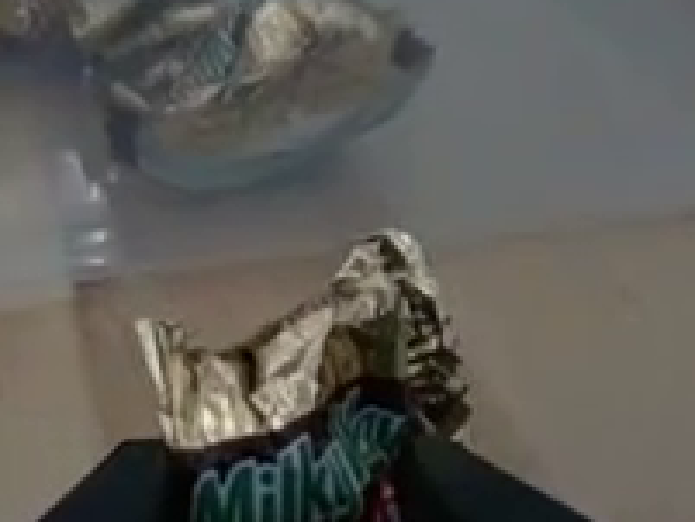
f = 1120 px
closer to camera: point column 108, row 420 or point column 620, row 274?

point column 108, row 420

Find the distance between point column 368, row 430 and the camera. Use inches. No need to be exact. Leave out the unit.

4

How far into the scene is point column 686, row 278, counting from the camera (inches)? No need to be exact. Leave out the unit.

6

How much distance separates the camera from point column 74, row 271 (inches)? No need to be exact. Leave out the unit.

6

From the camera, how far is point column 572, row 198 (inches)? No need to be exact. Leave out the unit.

7

